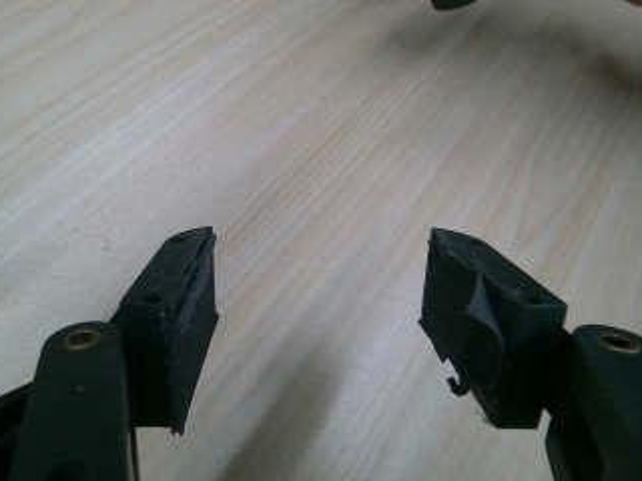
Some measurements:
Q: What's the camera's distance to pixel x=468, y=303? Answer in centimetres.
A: Along the camera's viewing axis, pixel x=468, y=303 is 9 centimetres out.
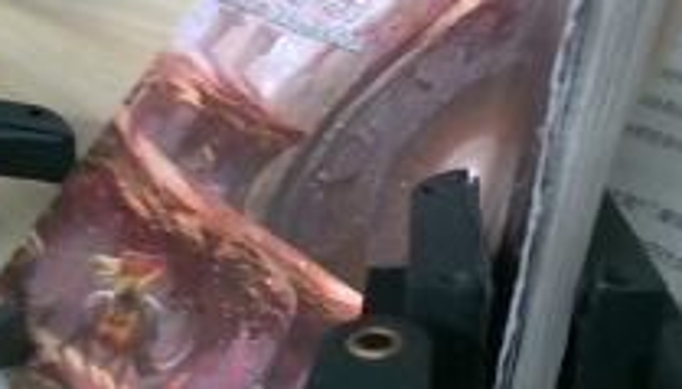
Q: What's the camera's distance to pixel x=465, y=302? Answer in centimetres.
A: Along the camera's viewing axis, pixel x=465, y=302 is 8 centimetres out.
